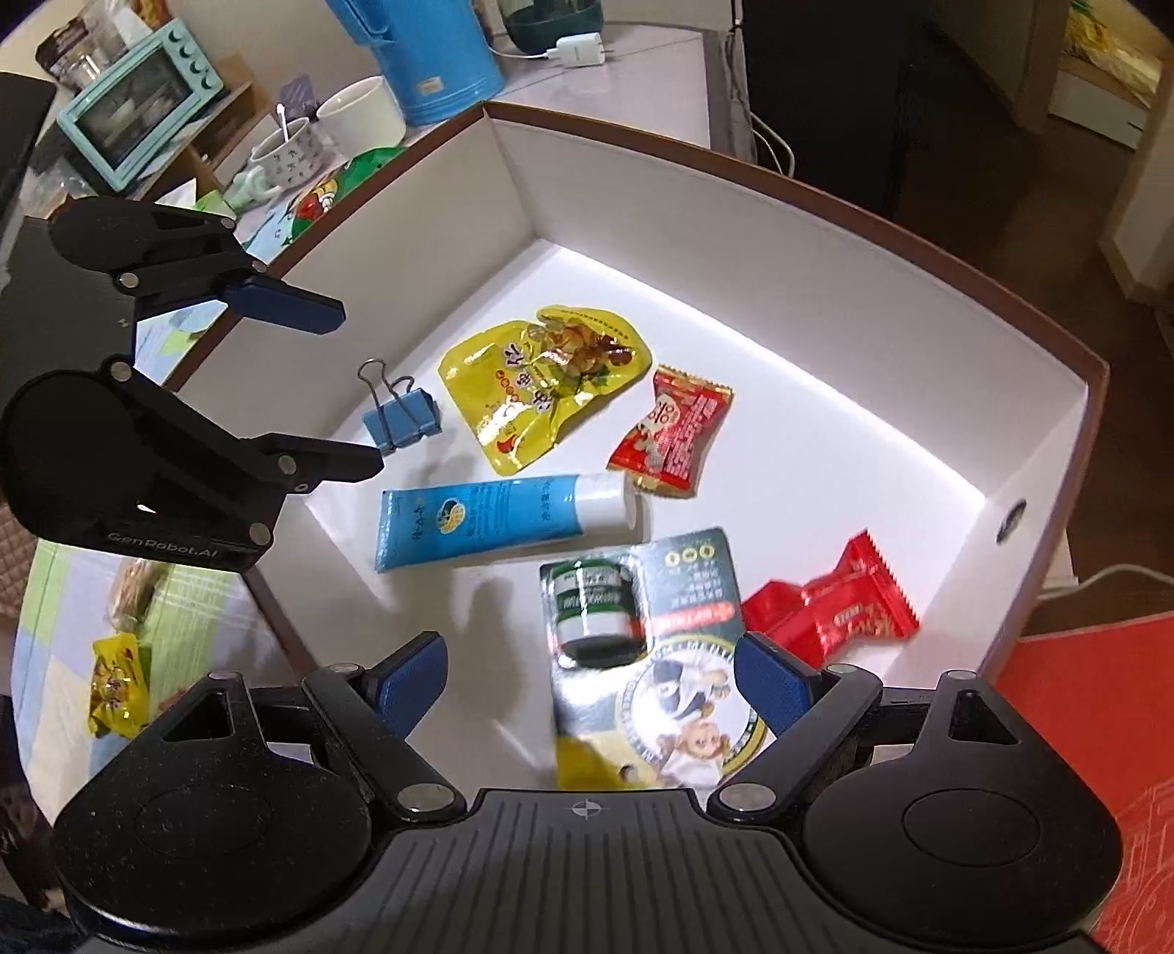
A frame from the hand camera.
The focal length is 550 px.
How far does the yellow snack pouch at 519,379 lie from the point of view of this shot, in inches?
11.6 inches
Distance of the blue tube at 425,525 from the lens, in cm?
27.7 centimetres
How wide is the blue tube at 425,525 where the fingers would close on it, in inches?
1.4 inches
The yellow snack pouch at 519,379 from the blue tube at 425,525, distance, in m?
0.094 metres
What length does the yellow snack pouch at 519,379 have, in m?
0.104 metres
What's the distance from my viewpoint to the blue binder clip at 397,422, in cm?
30.4 centimetres
